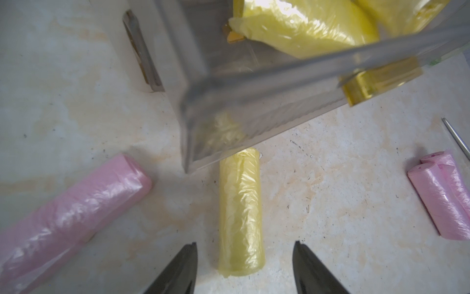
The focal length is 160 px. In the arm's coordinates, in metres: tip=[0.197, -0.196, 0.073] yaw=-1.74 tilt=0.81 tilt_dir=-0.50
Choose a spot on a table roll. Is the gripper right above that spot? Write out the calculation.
Table roll: at (242, 259)
Spot straight below the gripper: (223, 236)
Gap right in the picture ≈ 0.015 m
Gap up in the picture ≈ -0.015 m
Picture right, in the arm's axes = (cos(yaw), sin(yaw)) = (cos(-1.74), sin(-1.74)) = (-0.168, -0.986)
Picture up, in the arm's axes = (-sin(yaw), cos(yaw)) = (0.986, -0.168)
Move = gap right × picture right + gap up × picture up = 0.015 × (-0.168, -0.986) + (-0.015) × (0.986, -0.168) = (-0.017, -0.012) m
Target = tip + move = (0.197, -0.196) + (-0.017, -0.012) = (0.180, -0.208) m
Length of the move = √((-0.017)² + (-0.012)²) = 0.021 m
Lined up (within 0.02 m)? 0.021 ≥ 0.02, so no
